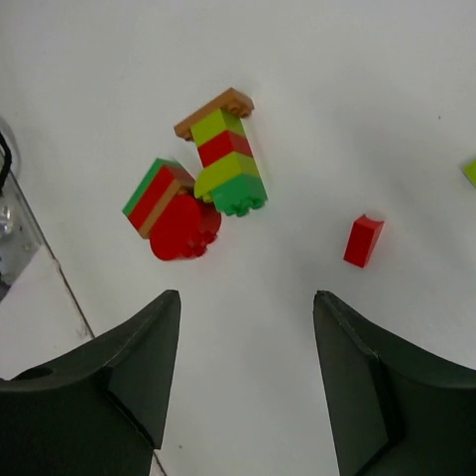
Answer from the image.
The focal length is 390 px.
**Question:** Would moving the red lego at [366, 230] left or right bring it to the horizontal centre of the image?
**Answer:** Left

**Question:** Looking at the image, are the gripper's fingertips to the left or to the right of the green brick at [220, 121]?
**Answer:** Right

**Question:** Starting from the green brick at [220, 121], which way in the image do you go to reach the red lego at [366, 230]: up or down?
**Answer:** Down

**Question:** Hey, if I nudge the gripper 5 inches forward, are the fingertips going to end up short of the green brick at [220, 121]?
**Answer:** Yes

